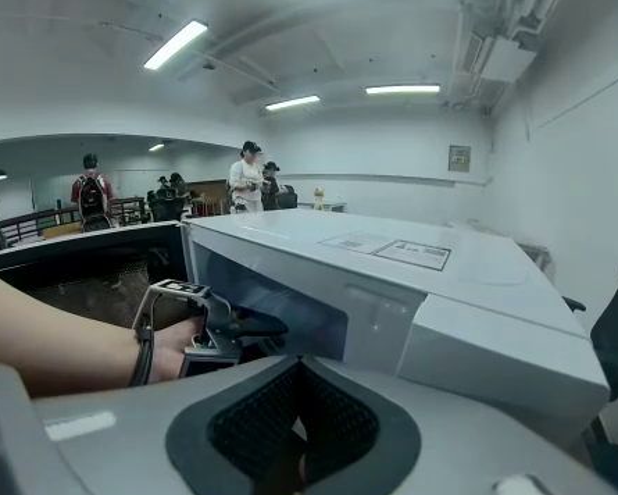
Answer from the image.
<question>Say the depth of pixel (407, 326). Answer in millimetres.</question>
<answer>about 101 millimetres</answer>
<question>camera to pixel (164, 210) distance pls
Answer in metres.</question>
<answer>about 2.738 metres</answer>
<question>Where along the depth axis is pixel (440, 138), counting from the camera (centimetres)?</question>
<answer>about 366.3 centimetres</answer>
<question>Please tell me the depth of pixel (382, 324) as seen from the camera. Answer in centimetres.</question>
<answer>about 11.1 centimetres</answer>
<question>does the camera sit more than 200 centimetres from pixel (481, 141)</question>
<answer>yes</answer>
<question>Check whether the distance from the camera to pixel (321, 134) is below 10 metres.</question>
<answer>yes</answer>
